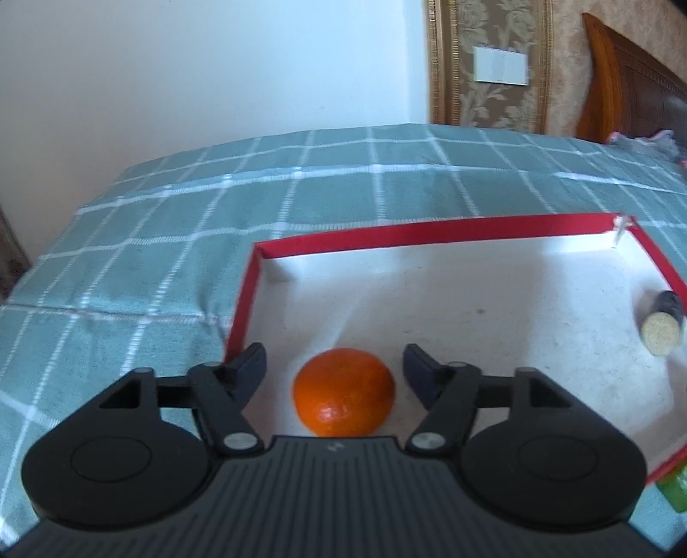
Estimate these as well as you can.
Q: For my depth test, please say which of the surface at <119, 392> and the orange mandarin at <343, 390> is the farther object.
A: Farther: the orange mandarin at <343, 390>
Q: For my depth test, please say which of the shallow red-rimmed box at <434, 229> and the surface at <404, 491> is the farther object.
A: Farther: the shallow red-rimmed box at <434, 229>
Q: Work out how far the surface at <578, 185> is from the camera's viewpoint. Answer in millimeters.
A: Looks like 309mm.
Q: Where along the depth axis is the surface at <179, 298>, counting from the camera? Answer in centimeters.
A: Looks like 22.5cm.
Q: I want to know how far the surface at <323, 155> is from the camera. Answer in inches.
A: That's 15.8in.
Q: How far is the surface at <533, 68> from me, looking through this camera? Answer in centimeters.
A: 60.0cm.
